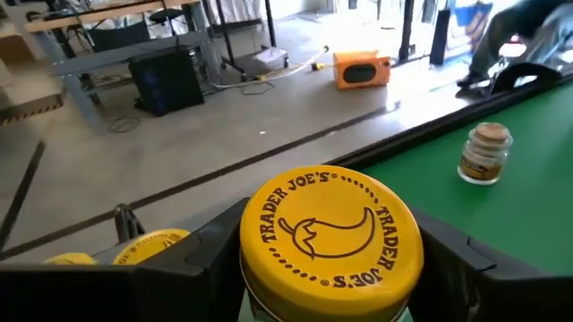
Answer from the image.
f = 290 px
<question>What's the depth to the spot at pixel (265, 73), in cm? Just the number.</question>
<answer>288.2</answer>
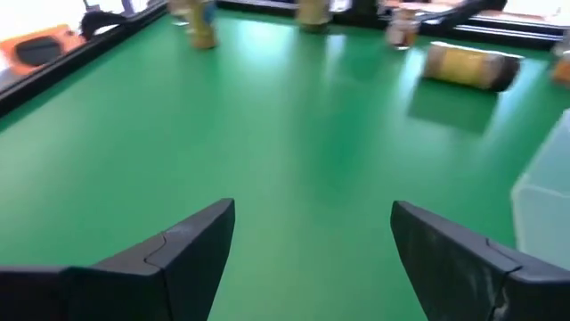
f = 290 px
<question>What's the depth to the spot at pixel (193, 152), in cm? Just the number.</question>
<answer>29.0</answer>
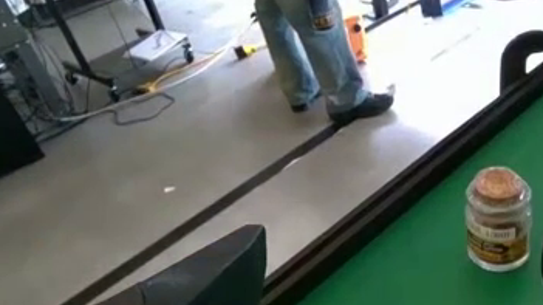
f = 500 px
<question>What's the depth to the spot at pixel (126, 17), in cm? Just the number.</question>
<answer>365.2</answer>
